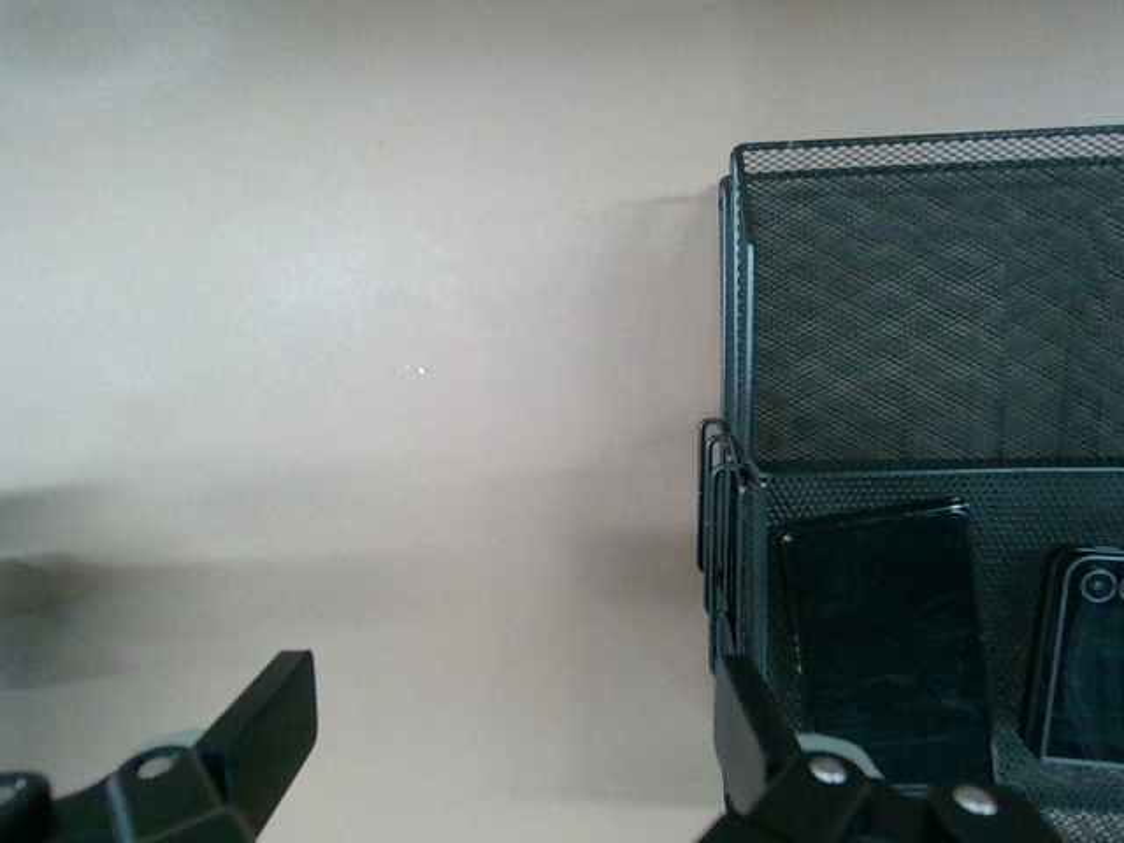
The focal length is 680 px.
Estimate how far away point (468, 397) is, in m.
0.41
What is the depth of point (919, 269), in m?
0.37
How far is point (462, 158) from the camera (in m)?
0.39
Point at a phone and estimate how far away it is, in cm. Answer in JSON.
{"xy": [880, 580], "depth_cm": 25.6}
